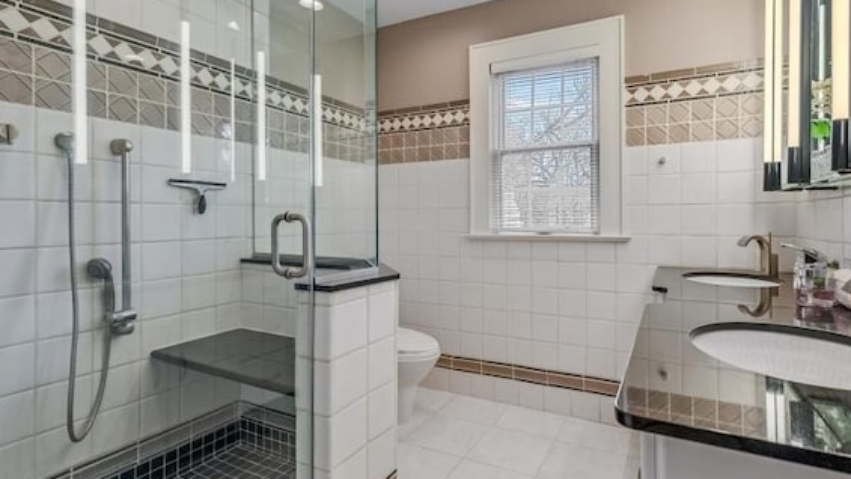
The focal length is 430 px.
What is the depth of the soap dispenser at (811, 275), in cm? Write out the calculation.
Edges: (804, 245), (822, 308)
Real size ≈ 19.8 cm
Size in the image = √((822 - 804)² + (308 - 245)²) = 66 px
Depth = focal length · real size / size in the image = 430 · 19.8 / 66 = 129.0 cm
